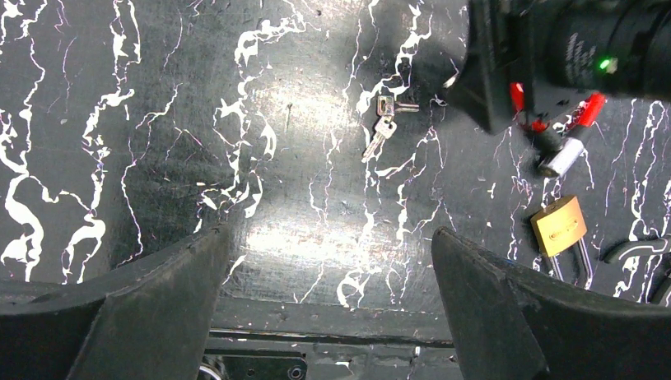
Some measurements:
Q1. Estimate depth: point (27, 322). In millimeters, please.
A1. 52 millimeters.

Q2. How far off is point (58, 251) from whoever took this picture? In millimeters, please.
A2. 260 millimeters.

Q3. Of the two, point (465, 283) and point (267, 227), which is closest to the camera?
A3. Point (465, 283).

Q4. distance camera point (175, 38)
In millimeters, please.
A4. 267 millimeters.

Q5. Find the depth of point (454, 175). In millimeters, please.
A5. 344 millimeters.

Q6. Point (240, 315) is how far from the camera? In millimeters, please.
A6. 305 millimeters.

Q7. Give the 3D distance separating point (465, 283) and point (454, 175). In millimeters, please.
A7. 248 millimeters.

